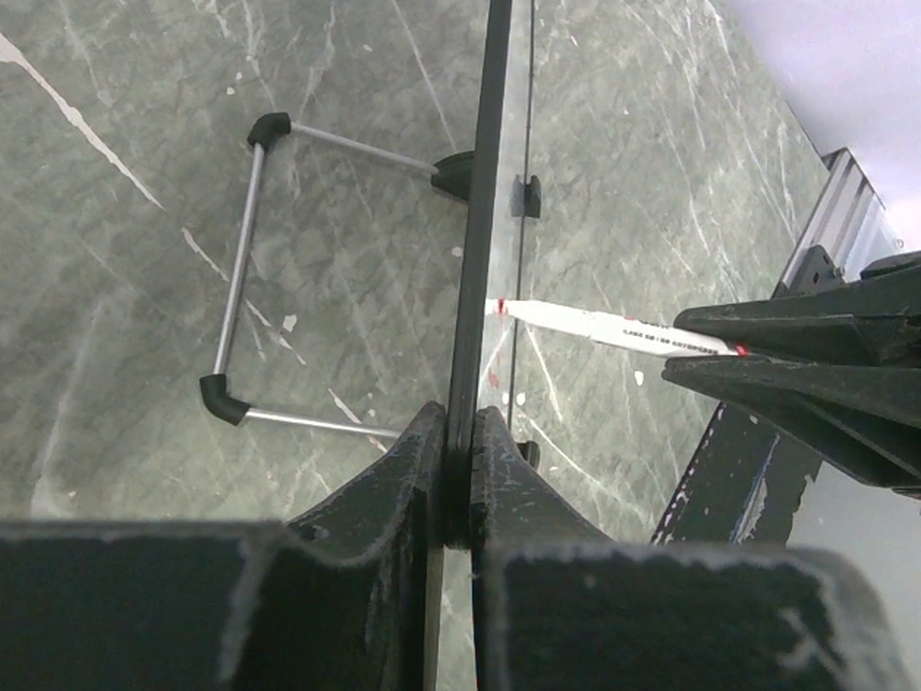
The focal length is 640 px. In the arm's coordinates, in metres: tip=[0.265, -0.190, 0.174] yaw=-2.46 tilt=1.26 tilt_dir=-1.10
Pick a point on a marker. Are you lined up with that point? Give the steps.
Marker: at (622, 332)
Going straight down, the gripper lands at: (264, 475)
Error right in the picture ~ 0.062 m
Error up in the picture ~ 0.035 m
Picture right, in the arm's axes = (cos(yaw), sin(yaw)) = (cos(-2.46), sin(-2.46)) = (-0.777, -0.630)
Picture up, in the arm's axes = (-sin(yaw), cos(yaw)) = (0.630, -0.777)
Move = error right * picture right + error up * picture up = 0.062 * (-0.777, -0.630) + 0.035 * (0.630, -0.777) = (-0.026, -0.066) m
New position = tip + move = (0.265, -0.190) + (-0.026, -0.066) = (0.239, -0.256) m
Distance to move = sqrt((-0.026)**2 + (-0.066)**2) = 0.071 m
Lined up (within 0.02 m)? 0.071 >= 0.02, so no
